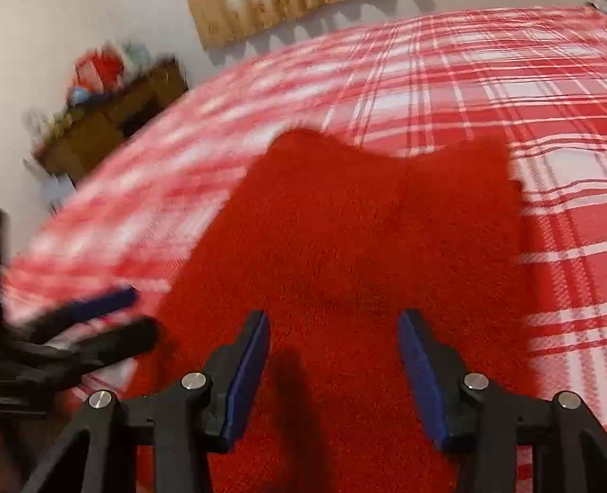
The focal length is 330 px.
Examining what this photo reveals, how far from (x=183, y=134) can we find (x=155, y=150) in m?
0.070

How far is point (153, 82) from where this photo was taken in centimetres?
192.3

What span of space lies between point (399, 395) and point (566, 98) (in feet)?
1.138

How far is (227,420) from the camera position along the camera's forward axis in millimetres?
69

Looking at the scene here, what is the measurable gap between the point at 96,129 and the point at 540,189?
6.787 feet

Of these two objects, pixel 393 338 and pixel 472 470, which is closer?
pixel 472 470

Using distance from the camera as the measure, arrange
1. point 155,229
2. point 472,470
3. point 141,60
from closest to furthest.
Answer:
point 472,470, point 155,229, point 141,60

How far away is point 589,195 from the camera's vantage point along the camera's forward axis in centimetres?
15.8

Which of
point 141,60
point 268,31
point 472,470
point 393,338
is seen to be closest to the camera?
point 472,470

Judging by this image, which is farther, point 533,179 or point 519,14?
point 519,14

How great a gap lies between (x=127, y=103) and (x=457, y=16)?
190.7 centimetres

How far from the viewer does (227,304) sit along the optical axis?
6.58 inches

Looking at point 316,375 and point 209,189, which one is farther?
point 209,189

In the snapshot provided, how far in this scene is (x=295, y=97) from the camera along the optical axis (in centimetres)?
52.4

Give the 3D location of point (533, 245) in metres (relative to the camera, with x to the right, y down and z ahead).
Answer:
(0.133, 0.001, 0.158)

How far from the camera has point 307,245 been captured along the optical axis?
0.172 m

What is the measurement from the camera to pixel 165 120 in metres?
0.879

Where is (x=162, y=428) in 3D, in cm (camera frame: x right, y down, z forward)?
(-3.2, 4.0, 6.0)

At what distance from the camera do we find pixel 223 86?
2.962 ft

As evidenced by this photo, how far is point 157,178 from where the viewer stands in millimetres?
486

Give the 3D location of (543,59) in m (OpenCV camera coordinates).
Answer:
(0.346, -0.274, 0.328)

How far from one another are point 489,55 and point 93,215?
2.370ft

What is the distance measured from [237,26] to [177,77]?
0.641 metres
